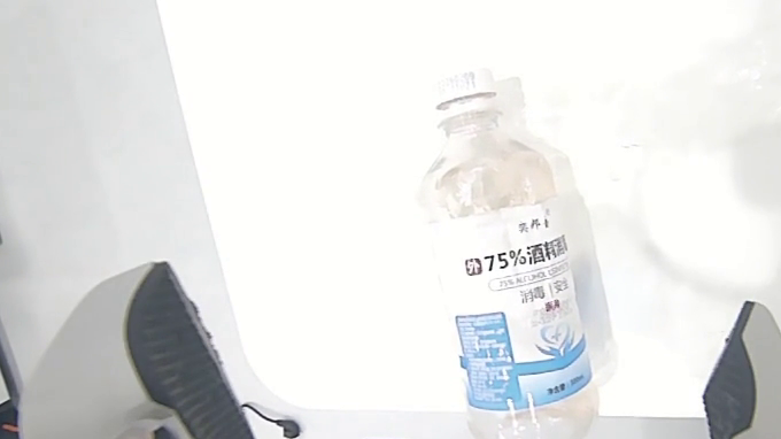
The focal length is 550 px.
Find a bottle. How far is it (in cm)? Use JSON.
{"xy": [489, 198], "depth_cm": 24.2}
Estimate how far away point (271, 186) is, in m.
0.347
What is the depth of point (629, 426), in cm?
92.8
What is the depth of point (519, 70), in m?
0.274
